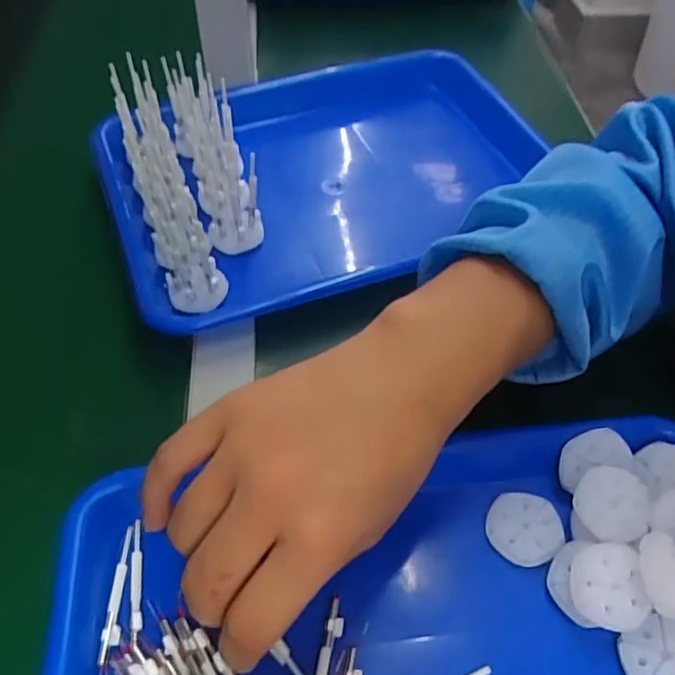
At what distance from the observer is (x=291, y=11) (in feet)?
2.440

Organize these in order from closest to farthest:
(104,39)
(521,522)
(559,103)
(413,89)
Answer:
(521,522) < (413,89) < (559,103) < (104,39)

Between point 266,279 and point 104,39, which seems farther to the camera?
point 104,39

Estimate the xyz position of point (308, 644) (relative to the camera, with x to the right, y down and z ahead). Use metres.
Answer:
(-0.014, 0.142, 0.273)

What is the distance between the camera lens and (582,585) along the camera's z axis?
277mm

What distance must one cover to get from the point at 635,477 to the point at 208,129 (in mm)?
384

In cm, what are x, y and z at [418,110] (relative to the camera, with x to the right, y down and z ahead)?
(7.3, -20.2, 56.8)

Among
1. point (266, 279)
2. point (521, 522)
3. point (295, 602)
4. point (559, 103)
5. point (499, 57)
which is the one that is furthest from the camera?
point (559, 103)

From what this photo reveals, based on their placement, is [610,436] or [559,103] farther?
[559,103]

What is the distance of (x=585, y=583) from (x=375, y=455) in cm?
12.6

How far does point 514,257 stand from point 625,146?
112 millimetres

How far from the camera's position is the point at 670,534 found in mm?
284

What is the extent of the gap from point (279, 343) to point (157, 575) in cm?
16.7

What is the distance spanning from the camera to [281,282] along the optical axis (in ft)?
1.398

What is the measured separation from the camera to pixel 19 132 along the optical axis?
158.2cm

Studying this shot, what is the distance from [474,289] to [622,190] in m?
0.096

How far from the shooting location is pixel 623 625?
10.57 inches

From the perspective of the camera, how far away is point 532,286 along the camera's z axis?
0.959ft

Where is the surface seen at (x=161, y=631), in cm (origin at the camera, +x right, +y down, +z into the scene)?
(-8.2, 13.7, 27.4)

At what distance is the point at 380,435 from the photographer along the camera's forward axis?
0.247 meters

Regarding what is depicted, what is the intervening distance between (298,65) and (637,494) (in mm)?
755

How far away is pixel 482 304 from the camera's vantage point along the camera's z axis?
0.939 feet

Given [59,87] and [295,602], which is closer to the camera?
[295,602]
